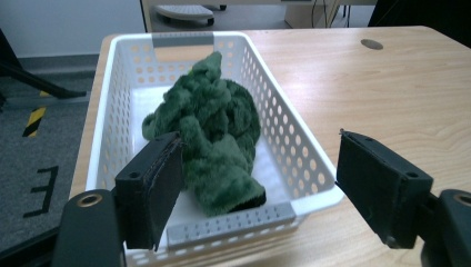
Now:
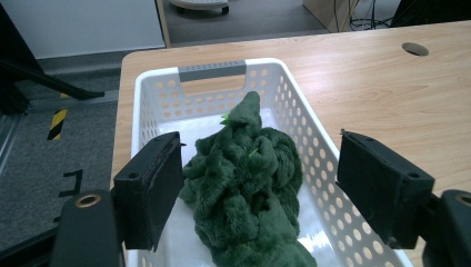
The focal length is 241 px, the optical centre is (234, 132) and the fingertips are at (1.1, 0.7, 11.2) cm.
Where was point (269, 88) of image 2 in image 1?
[235, 60]
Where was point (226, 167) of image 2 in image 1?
[183, 93]
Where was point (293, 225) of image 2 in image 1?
[247, 161]
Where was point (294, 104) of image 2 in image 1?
[257, 72]
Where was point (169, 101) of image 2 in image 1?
[143, 67]
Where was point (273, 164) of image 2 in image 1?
[225, 95]
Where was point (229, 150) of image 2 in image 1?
[188, 84]
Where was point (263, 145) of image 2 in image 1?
[219, 82]
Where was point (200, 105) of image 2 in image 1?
[172, 73]
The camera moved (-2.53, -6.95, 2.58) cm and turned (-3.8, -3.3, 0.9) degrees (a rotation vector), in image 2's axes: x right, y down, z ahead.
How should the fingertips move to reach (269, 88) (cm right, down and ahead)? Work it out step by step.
Match in image 1: (235, 60)
Lens distortion: small
With the camera's turn undone = (235, 60) rotated by (3.8, 3.3, -0.9) degrees = (248, 42)
Disparity in y = 42 − 88 = -46 px
Pixels from centre = 42 − 132 = -90 px
Depth = (focal length × move down − pixels from centre × move ahead) ÷ disparity = (241 × (-6.95) − (-90) × 2.58) ÷ (-46) = (-1674.95 − (-232.2)) ÷ (-46) = -1442.75 ÷ (-46) = 31.4 cm
Right of the camera = (x − centre x) × depth ÷ focal length = (269 − 234) × 31.4 ÷ 241 = 4.6 cm
Down from the camera = (y − centre y) × depth ÷ focal length = (88 − 132) × 31.4 ÷ 241 = -5.7 cm
From the fingertips = (right, down, depth) − fingertips = (4.6, -5.7, 31.4) − (1.1, 0.7, 11.2) = (3.5, -6.4, 20.2) cm
Between the fingers? no
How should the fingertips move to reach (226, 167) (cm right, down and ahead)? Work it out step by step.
Match in image 1: (183, 93)
Lens distortion: small
With the camera's turn undone = (183, 93) rotated by (3.8, 3.3, -0.9) degrees = (196, 78)
Disparity in y = 78 − 167 = -89 px
Pixels from centre = 78 − 132 = -54 px
Depth = (focal length × move down − pixels from centre × move ahead) ÷ disparity = (241 × (-6.95) − (-54) × 2.58) ÷ (-89) = (-1674.95 − (-139.32)) ÷ (-89) = -1535.63 ÷ (-89) = 17.3 cm
Right of the camera = (x − centre x) × depth ÷ focal length = (226 − 234) × 17.3 ÷ 241 = -0.6 cm
Down from the camera = (y − centre y) × depth ÷ focal length = (167 − 132) × 17.3 ÷ 241 = 2.5 cm
From the fingertips = (right, down, depth) − fingertips = (-0.6, 2.5, 17.3) − (1.1, 0.7, 11.2) = (-1.7, 1.8, 6.1) cm
Between the fingers? no
